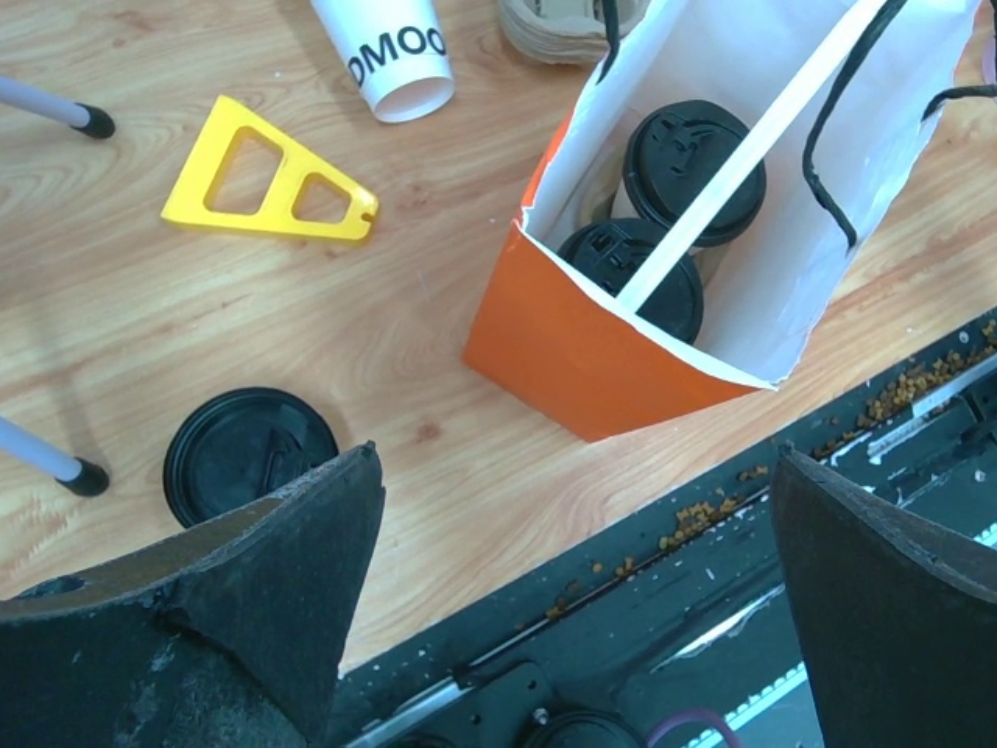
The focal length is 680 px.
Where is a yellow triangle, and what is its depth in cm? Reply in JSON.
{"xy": [232, 125], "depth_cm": 45.0}
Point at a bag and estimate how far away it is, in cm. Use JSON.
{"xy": [549, 307], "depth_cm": 26.2}
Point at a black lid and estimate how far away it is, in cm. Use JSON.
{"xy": [256, 437], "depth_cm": 39.2}
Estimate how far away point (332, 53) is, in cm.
49.1
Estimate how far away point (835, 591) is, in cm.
11.1
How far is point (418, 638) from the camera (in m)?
0.451
